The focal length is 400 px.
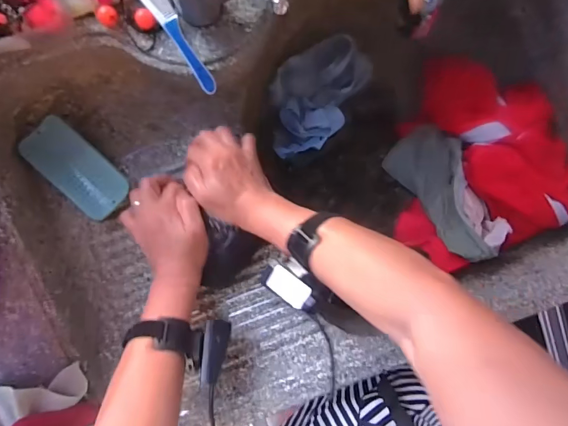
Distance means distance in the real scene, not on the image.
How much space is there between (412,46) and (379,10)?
3.23 inches

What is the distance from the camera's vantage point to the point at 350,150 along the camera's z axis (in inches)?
24.62

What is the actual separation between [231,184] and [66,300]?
10.39 inches

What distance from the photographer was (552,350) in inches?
58.68

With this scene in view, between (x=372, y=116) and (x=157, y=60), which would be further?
(x=372, y=116)

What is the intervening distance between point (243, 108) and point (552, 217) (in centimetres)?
48.8

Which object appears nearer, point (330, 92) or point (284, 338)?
point (284, 338)

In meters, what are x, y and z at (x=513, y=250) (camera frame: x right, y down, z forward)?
(0.377, 0.061, 0.636)

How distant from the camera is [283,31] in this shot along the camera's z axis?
583mm

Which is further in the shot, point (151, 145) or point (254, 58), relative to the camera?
point (151, 145)

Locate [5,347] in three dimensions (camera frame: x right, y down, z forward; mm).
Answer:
(-332, 161, 496)

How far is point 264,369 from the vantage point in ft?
1.755

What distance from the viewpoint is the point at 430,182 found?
59.7 cm

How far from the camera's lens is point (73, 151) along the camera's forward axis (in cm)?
52.8

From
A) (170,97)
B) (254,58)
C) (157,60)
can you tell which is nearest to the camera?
(157,60)

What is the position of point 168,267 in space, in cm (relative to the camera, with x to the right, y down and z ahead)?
(-13.1, 6.2, 46.1)

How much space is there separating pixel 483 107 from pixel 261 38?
37.6 cm

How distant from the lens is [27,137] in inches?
20.78

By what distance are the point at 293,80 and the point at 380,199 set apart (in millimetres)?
230

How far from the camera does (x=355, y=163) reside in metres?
0.630

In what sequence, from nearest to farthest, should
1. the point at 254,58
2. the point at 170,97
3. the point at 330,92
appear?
the point at 254,58, the point at 170,97, the point at 330,92

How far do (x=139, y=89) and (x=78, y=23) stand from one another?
0.379 feet

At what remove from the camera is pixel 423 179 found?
59.8 centimetres
